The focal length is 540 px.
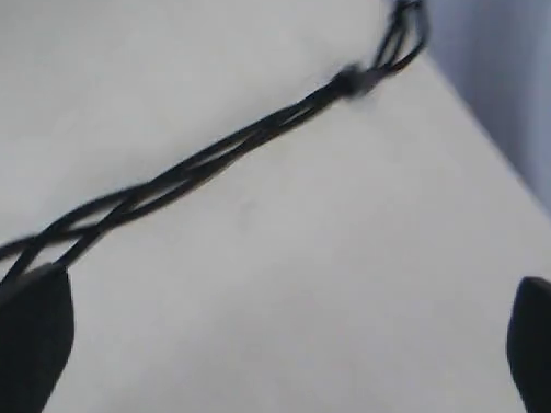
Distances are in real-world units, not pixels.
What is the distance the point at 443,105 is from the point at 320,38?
147 mm

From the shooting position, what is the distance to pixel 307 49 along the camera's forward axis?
0.488 metres

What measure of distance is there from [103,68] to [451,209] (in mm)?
329

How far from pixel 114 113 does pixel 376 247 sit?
0.235 metres

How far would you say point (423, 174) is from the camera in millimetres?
504

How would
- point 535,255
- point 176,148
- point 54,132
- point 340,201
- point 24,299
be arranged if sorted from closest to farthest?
point 24,299, point 54,132, point 176,148, point 340,201, point 535,255

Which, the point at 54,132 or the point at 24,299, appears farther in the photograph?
the point at 54,132

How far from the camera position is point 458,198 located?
514 millimetres

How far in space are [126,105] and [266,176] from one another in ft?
0.393

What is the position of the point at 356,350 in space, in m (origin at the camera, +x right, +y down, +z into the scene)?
(0.062, 0.109, 0.419)

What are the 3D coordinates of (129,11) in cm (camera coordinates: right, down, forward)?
(-11.5, -15.3, 41.9)

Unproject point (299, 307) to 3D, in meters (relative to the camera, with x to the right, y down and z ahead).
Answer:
(0.018, 0.075, 0.410)

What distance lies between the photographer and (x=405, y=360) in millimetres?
435

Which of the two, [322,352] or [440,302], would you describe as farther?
[440,302]

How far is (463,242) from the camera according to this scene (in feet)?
1.640

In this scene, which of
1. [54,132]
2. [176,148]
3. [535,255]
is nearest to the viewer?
[54,132]

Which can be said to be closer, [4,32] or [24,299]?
[24,299]

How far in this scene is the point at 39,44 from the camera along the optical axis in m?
0.381

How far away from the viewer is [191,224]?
1.289ft

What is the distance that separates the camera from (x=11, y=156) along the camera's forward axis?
353 millimetres

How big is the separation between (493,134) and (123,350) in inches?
28.79

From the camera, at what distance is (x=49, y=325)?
11.2 cm

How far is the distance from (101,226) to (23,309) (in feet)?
0.892
